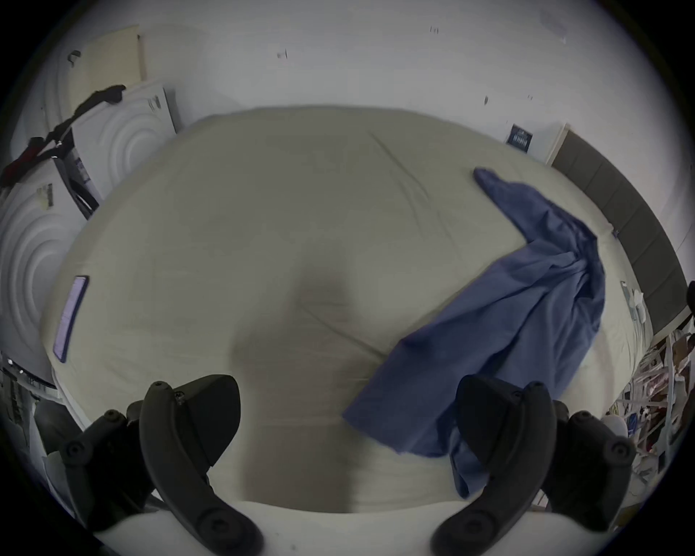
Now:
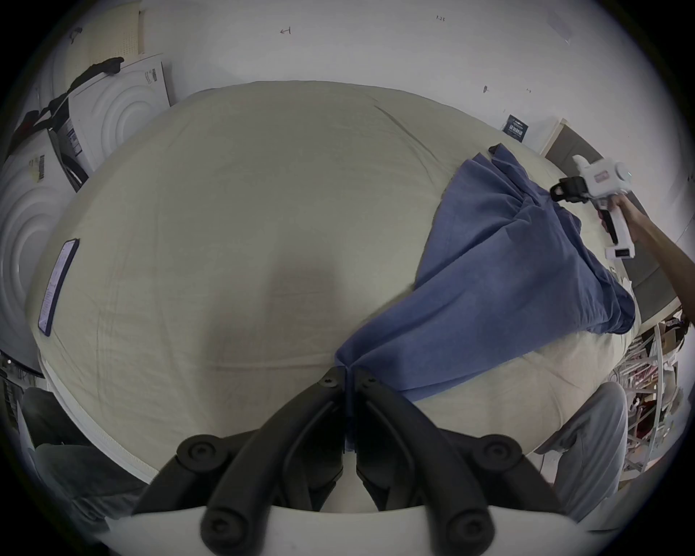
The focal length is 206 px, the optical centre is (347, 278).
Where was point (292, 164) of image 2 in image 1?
[246, 200]
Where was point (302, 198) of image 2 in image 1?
[247, 244]
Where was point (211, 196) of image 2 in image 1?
[170, 241]
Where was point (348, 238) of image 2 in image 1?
[288, 293]
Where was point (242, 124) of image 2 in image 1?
[212, 148]
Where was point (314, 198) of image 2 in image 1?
[259, 243]
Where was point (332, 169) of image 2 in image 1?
[286, 203]
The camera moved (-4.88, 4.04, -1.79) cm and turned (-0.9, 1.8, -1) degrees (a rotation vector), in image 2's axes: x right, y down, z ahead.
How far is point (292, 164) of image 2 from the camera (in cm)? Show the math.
Match in image 1: (246, 200)
Lens distortion: too large to triangulate
Depth by eye ≈ 20.3 cm
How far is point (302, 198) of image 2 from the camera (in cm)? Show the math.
Match in image 1: (247, 244)
Lens distortion: too large to triangulate
Depth by eye ≈ 17.8 cm
